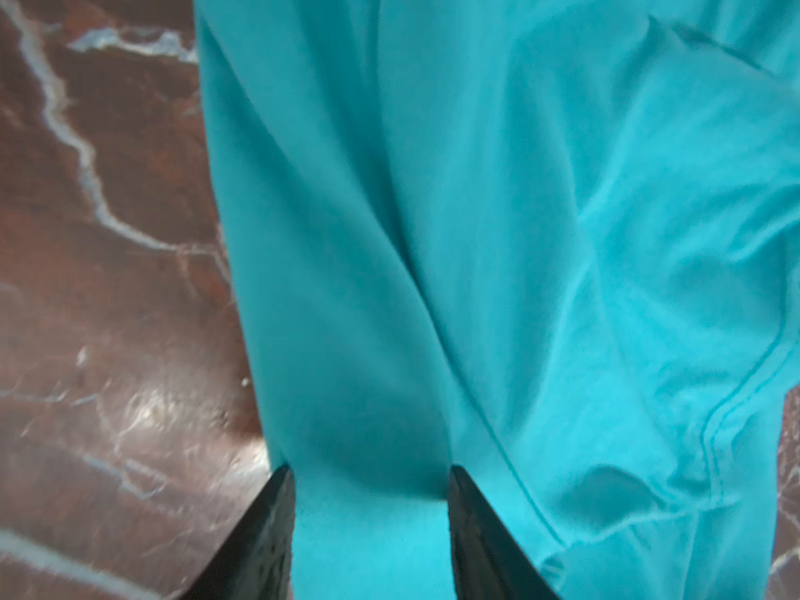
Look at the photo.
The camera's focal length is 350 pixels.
Wrist-cam up/down from the gripper's centerline toward the teal cloth seen at <534, 183>	up
the teal cloth seen at <534, 183> offset from gripper (L/R)	2 inches right
